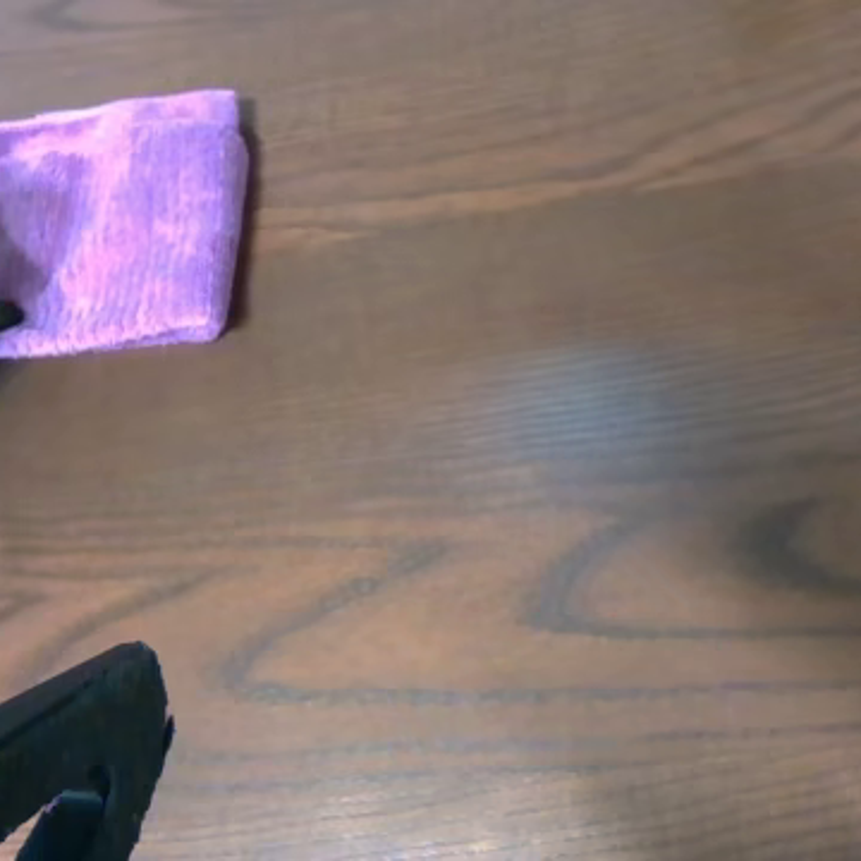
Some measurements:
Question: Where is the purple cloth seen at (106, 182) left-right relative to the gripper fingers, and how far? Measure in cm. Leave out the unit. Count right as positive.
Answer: -23.6

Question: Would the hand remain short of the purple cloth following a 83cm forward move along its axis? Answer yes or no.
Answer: No.

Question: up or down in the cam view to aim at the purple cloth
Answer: up

